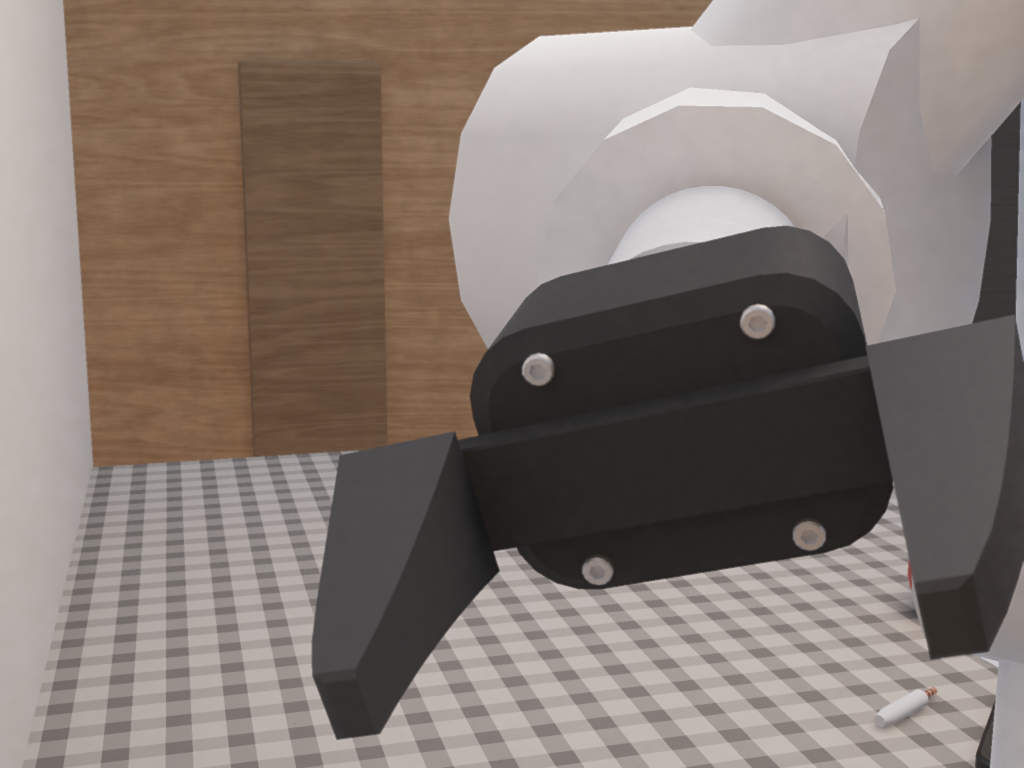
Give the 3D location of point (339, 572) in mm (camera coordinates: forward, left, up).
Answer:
(165, 23, -25)

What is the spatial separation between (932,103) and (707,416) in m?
0.159

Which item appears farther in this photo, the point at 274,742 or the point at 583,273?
the point at 274,742

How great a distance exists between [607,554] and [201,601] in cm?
60.4

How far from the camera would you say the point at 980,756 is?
21.53 inches

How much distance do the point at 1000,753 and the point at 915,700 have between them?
0.679 feet

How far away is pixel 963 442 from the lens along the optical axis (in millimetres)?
145

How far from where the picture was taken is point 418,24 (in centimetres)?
293.2

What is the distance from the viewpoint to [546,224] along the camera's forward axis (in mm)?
321

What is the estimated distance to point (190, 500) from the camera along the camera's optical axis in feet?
3.186

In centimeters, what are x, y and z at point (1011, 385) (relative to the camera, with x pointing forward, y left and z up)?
(15.3, -6.2, 0.0)

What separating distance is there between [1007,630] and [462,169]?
0.216m

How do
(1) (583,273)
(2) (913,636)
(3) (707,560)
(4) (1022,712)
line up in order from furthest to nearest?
(2) (913,636)
(4) (1022,712)
(1) (583,273)
(3) (707,560)

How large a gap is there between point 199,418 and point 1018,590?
2907 millimetres

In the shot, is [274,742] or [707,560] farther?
[274,742]

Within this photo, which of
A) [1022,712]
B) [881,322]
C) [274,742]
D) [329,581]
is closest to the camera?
[329,581]

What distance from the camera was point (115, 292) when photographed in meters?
3.054

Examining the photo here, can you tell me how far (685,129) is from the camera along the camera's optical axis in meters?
0.274

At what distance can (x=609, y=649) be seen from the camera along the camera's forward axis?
2.247 feet

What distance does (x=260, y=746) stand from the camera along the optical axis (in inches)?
22.58

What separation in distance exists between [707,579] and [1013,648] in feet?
1.374

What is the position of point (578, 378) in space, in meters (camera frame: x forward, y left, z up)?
(0.189, -0.010, 0.001)

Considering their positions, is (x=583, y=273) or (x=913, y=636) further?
(x=913, y=636)
